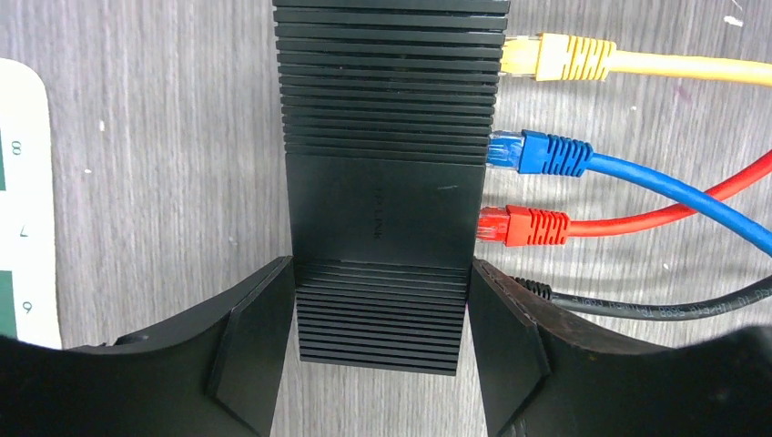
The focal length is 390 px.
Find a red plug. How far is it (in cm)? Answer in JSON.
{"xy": [518, 227], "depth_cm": 13.8}
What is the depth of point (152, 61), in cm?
17.0
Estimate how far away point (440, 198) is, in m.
0.13
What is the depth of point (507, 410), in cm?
9.6
